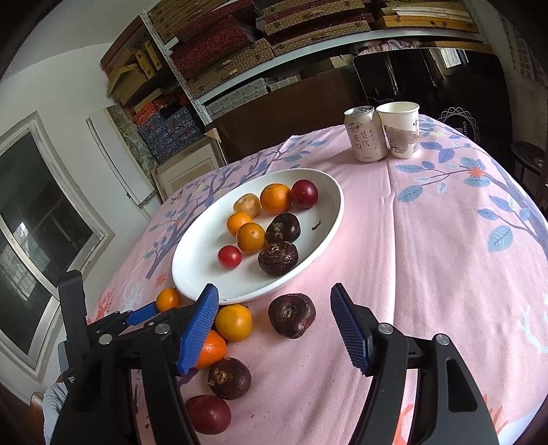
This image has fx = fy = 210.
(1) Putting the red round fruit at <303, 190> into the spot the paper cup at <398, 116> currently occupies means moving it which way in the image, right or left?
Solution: right
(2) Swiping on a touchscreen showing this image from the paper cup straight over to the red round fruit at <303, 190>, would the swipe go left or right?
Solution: left
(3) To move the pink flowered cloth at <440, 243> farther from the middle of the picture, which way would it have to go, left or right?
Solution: right
